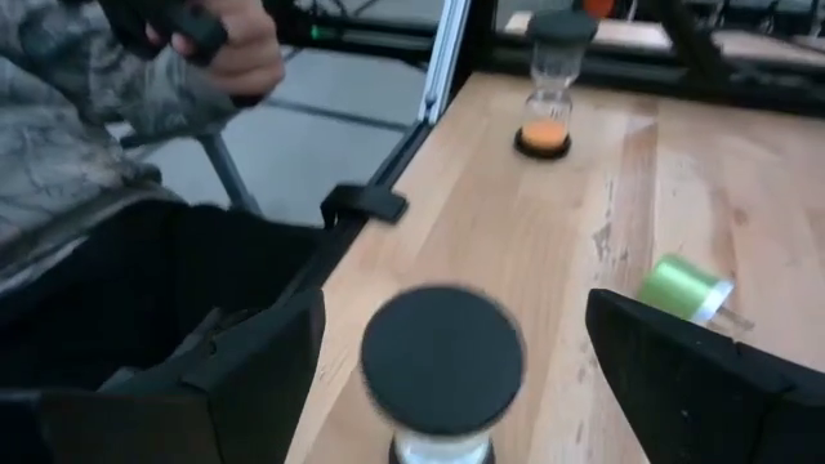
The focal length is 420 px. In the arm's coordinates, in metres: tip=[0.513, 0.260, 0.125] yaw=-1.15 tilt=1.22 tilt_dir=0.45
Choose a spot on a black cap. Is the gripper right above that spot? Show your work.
Black cap: at (565, 27)
Where the gripper would land: (454, 321)
Error right in the picture ≈ 0.091 m
Error up in the picture ≈ 0.238 m
Picture right, in the arm's axes = (cos(yaw), sin(yaw)) = (cos(-1.15), sin(-1.15)) = (0.408, -0.913)
Picture up, in the arm's axes = (-sin(yaw), cos(yaw)) = (0.913, 0.408)
Move = error right × picture right + error up × picture up = 0.091 × (0.408, -0.913) + 0.238 × (0.913, 0.408) = (0.254, 0.014) m
New position = tip + move = (0.513, 0.260) + (0.254, 0.014) = (0.767, 0.274) m
Distance to move = √(0.254² + 0.014²) = 0.254 m
Lined up (within 0.02 m)? 0.254 ≥ 0.02, so no
